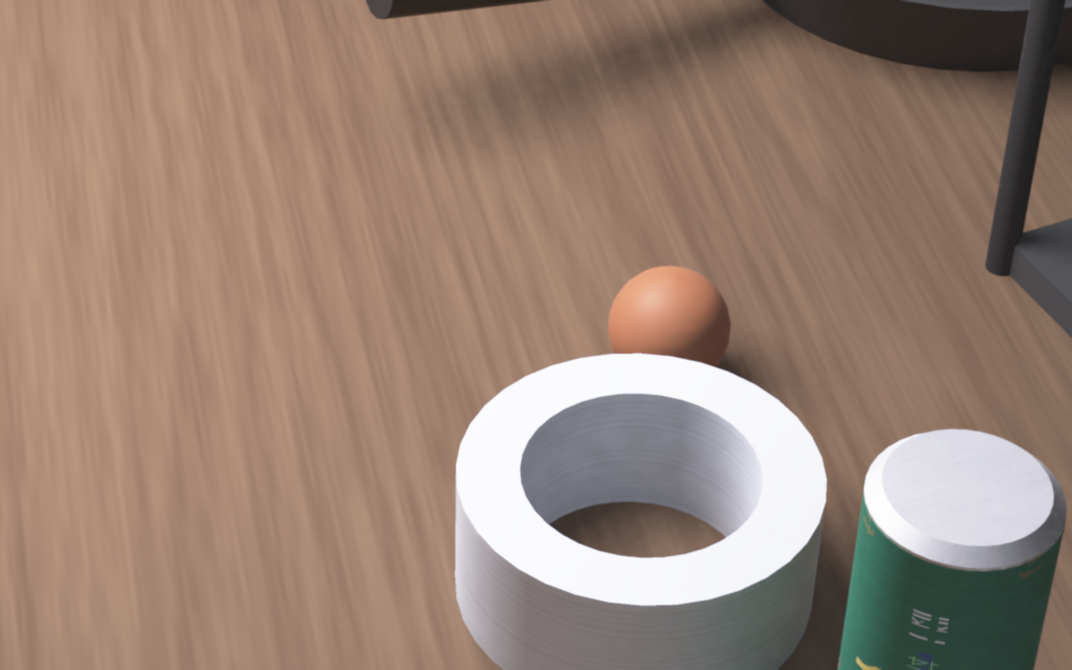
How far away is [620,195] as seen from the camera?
100.1cm

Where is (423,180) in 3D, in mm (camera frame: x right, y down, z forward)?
(-44, -60, 1005)

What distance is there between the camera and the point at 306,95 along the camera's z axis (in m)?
1.048

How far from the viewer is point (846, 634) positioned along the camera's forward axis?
71.2 centimetres

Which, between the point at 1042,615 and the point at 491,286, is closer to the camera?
the point at 1042,615

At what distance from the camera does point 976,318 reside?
948 millimetres

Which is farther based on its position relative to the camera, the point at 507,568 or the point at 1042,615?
the point at 507,568

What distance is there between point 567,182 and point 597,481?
0.183m

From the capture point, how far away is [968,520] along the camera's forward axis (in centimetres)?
67.0

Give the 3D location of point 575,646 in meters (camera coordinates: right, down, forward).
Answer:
(0.012, 0.094, 0.780)

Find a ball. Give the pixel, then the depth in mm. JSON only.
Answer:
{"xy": [670, 316], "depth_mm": 884}

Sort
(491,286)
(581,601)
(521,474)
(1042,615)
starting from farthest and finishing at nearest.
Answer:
(491,286) → (521,474) → (581,601) → (1042,615)

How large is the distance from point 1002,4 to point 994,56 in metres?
0.054

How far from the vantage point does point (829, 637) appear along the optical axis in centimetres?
82.2

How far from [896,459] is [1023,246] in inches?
11.52

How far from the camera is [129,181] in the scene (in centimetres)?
100.0

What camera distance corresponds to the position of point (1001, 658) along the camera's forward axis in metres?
0.687
